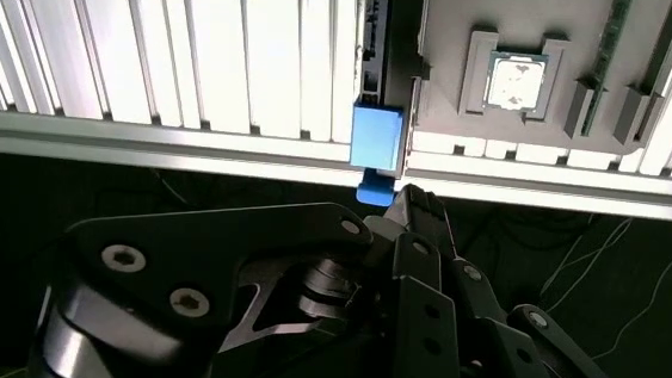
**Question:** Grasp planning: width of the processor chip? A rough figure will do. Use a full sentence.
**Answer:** Measured across, the processor chip comes to 4 cm.

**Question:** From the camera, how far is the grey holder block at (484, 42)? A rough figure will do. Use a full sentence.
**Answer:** The picture puts the grey holder block at (484, 42) at a depth of 30 cm.

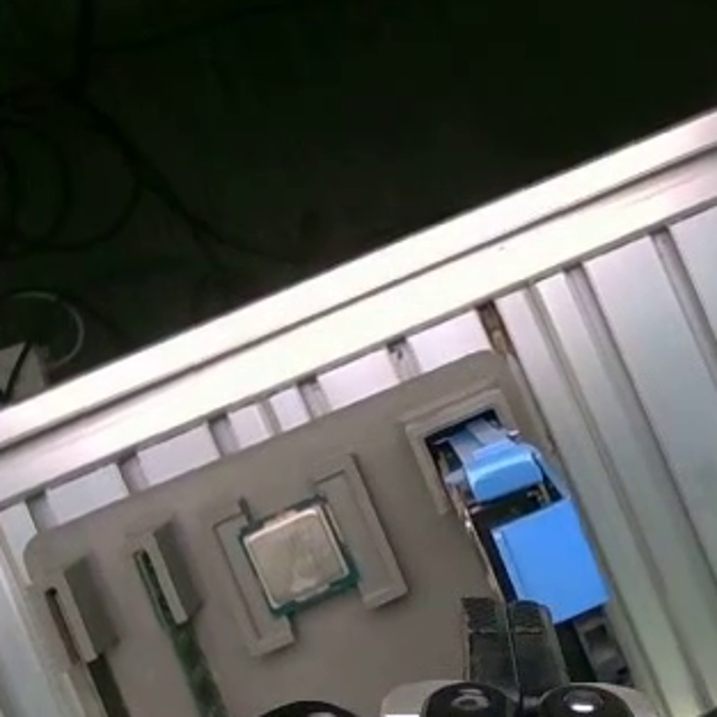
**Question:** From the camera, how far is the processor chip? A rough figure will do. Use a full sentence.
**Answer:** The picture puts the processor chip at a depth of 35 cm.

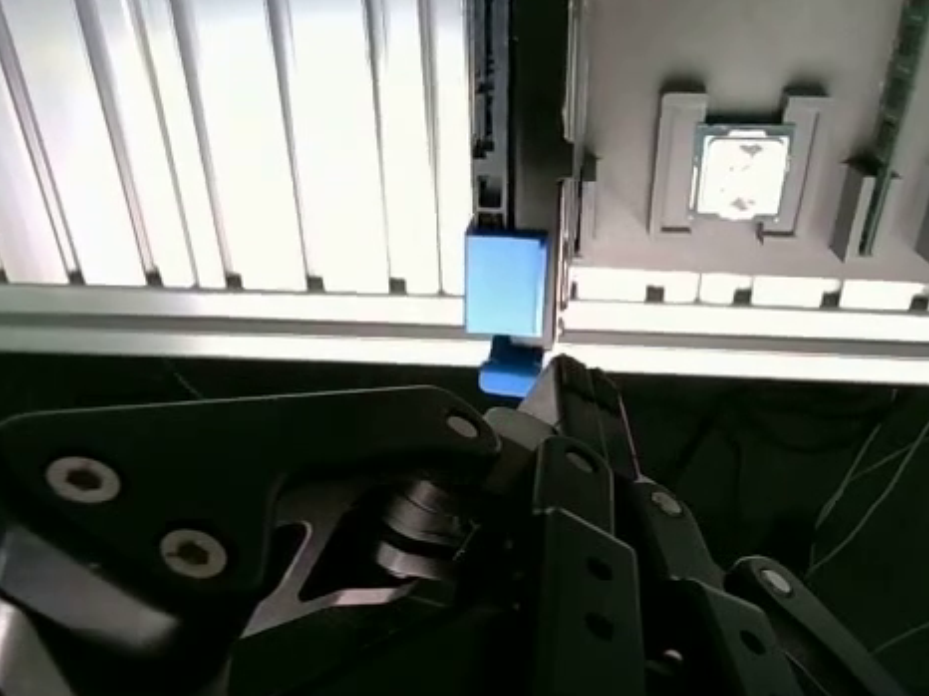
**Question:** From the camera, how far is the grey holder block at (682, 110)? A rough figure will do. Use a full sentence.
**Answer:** The picture puts the grey holder block at (682, 110) at a depth of 30 cm.

